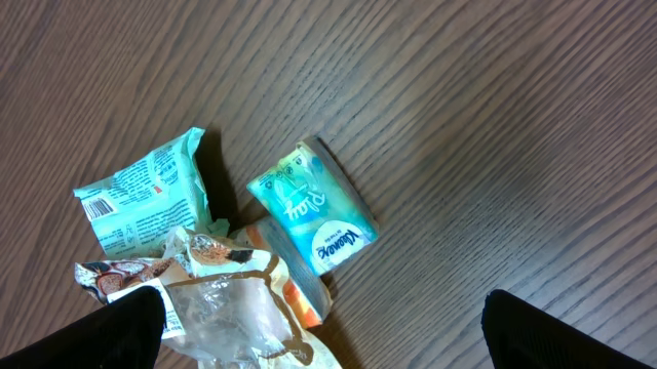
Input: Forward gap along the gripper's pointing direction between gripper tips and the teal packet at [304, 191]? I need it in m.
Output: 0.105
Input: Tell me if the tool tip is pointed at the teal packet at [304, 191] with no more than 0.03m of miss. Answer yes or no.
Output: Yes.
